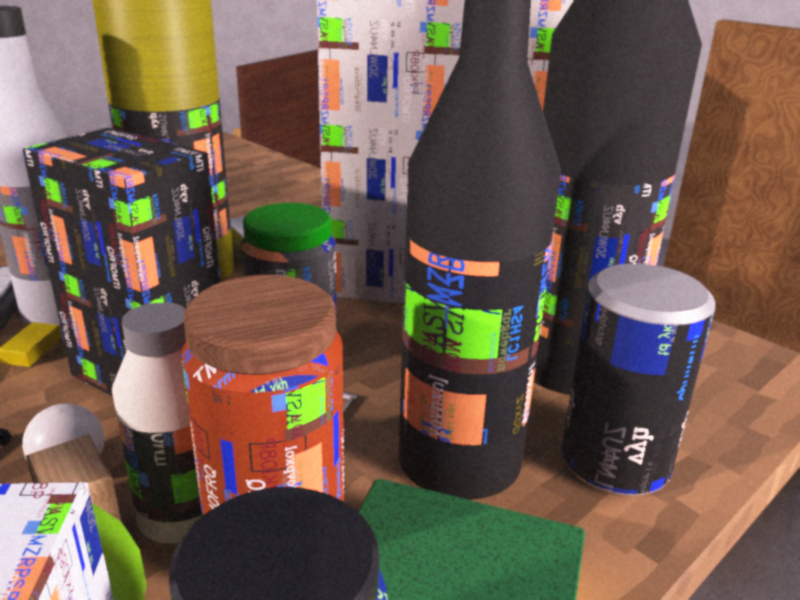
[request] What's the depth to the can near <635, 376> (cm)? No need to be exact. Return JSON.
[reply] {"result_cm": 39}
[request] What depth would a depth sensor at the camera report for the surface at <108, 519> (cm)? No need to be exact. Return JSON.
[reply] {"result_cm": 32}
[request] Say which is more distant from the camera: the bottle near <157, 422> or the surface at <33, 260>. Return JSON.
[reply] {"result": "surface at <33, 260>"}
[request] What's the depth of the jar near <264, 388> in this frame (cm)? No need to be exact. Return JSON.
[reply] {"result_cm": 29}
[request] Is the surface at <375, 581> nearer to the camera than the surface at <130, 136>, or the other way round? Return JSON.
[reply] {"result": "surface at <375, 581>"}
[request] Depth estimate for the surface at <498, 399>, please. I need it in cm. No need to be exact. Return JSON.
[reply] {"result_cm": 39}
